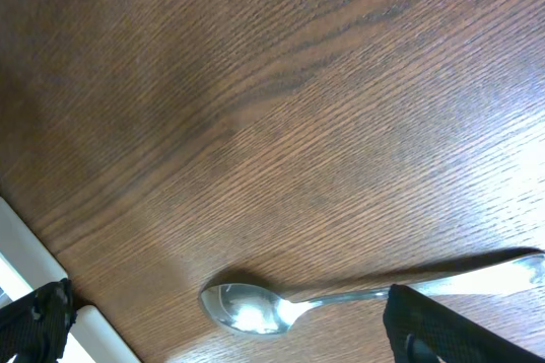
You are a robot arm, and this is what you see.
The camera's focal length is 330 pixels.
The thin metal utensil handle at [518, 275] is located 16.2 cm from the end effector's fingertips.
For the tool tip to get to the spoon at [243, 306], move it 1.1 cm right, 8.9 cm down and 8.4 cm forward.
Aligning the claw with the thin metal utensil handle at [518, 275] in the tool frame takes 14.6 cm right and 4.0 cm down.
